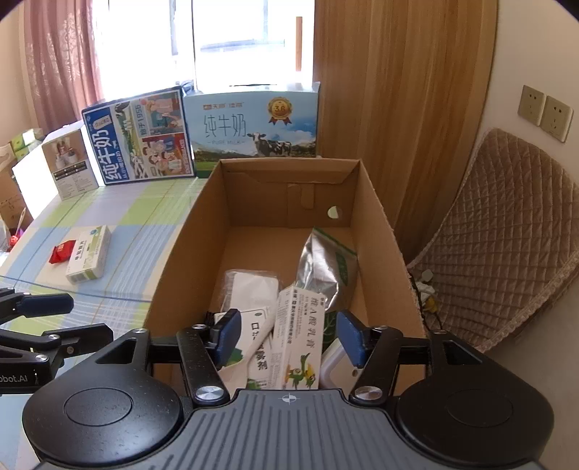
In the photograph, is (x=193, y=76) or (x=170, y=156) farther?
(x=193, y=76)

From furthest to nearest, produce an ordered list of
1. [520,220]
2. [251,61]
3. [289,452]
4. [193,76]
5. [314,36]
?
[251,61], [193,76], [314,36], [520,220], [289,452]

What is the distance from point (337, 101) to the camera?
57.3 centimetres

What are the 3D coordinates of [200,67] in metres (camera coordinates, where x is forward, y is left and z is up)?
(1.318, 0.541, 1.120)

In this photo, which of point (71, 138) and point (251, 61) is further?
point (251, 61)

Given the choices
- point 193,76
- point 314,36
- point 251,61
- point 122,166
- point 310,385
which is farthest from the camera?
point 251,61

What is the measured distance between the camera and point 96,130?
0.48 m

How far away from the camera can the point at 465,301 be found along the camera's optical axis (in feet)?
1.94

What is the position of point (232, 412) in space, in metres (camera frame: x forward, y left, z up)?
(0.050, 0.012, -0.035)

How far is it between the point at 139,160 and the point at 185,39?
121.0cm

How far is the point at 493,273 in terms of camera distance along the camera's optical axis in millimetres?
501

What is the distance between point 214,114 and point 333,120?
293mm

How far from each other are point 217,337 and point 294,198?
33.8 cm

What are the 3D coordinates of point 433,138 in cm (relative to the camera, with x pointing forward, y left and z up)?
(63.0, -40.1, 31.1)

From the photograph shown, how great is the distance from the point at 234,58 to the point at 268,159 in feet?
8.83

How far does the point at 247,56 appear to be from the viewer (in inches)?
88.92

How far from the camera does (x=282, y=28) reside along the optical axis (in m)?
2.16

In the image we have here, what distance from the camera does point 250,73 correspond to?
7.479 ft

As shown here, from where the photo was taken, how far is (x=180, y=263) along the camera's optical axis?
256 millimetres

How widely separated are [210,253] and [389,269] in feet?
0.74

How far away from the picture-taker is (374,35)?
451mm

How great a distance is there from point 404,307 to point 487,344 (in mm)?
473

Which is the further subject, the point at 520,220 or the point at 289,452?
the point at 520,220
